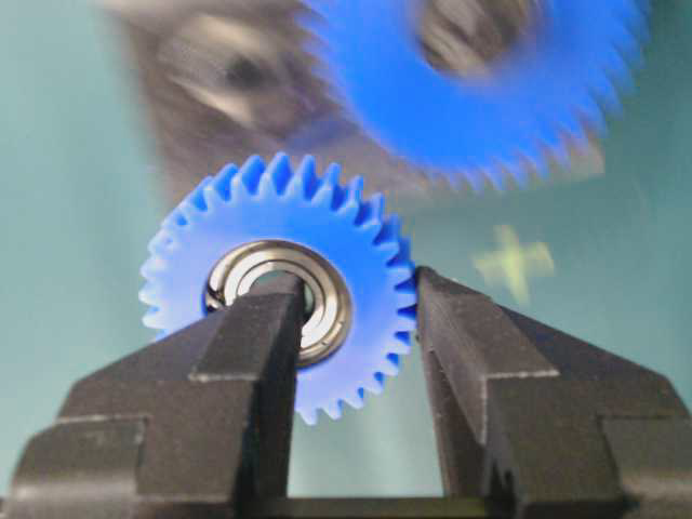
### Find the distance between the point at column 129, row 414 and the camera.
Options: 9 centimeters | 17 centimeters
9 centimeters

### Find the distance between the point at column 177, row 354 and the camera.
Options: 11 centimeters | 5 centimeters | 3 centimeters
11 centimeters

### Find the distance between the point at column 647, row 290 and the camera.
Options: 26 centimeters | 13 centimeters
26 centimeters

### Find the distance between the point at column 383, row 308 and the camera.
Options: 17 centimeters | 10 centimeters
17 centimeters

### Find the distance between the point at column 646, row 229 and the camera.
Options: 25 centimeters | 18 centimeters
25 centimeters

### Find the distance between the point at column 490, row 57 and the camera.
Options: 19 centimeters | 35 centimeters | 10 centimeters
19 centimeters

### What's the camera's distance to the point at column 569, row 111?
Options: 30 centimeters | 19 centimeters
19 centimeters

